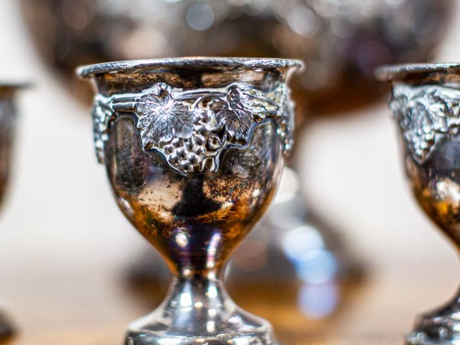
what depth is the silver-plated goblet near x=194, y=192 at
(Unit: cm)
roughly 45.3 centimeters
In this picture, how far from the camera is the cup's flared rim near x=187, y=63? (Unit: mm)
roughly 446 millimeters
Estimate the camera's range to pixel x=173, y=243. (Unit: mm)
roughly 466 millimeters
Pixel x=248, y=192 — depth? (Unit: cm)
roughly 45.9 centimeters
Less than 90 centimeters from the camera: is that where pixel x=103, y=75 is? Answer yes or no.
yes
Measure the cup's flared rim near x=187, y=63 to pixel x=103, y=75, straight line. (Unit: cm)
roughly 3.2 centimeters
